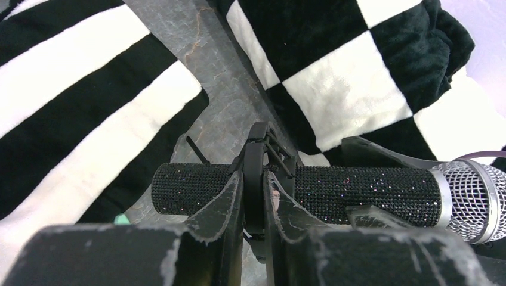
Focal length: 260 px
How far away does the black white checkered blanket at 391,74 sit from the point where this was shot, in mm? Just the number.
359
